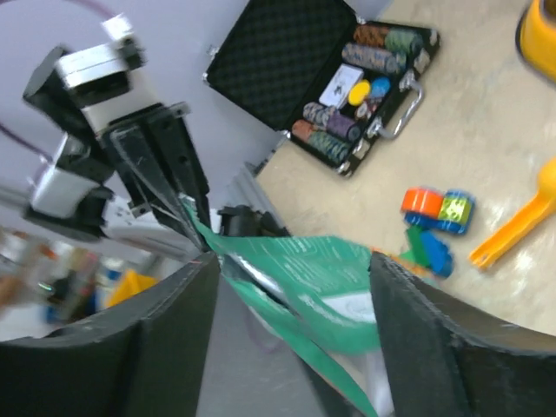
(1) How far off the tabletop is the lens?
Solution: 50.2 cm
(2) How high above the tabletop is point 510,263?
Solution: 0.0 cm
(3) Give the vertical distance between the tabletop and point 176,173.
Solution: 37.4 cm
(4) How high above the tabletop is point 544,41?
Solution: 3.7 cm
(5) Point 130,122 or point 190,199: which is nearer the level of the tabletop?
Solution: point 190,199
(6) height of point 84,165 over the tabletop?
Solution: 40.7 cm
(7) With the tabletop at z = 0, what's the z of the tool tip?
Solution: 39.7 cm
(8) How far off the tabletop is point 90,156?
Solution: 40.9 cm
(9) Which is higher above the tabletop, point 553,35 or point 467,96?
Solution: point 553,35
